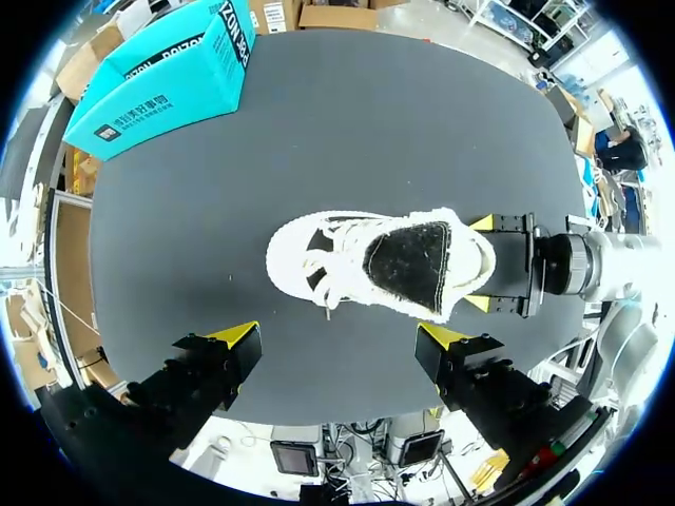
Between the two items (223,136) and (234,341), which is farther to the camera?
(223,136)

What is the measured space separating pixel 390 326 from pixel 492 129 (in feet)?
1.228

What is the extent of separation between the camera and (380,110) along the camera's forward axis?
27.5 cm

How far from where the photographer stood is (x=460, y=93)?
0.287m

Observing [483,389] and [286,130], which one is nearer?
[483,389]

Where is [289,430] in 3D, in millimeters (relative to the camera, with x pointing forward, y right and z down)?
(748, -229, 840)

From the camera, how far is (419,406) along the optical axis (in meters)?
0.263

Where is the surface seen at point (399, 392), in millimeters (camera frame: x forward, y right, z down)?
(262, 85, 208)

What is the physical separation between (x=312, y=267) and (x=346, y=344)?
0.410ft

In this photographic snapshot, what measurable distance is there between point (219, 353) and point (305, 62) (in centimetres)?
40.5

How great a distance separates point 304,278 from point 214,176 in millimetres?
194

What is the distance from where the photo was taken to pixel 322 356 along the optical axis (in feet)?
0.847

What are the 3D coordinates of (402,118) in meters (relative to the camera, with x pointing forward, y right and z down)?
(0.276, 0.091, -0.188)

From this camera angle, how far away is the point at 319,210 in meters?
0.264

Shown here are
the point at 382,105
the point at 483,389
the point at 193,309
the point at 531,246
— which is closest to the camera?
the point at 483,389

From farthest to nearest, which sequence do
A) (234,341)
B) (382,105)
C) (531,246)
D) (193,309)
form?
1. (382,105)
2. (193,309)
3. (531,246)
4. (234,341)

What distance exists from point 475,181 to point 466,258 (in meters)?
0.130

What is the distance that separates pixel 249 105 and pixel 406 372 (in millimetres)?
447

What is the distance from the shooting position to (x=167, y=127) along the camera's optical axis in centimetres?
23.9

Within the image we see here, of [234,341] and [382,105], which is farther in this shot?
[382,105]

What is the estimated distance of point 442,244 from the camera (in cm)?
14.7

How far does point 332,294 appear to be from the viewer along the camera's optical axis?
19.6cm

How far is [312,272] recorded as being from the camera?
0.200m
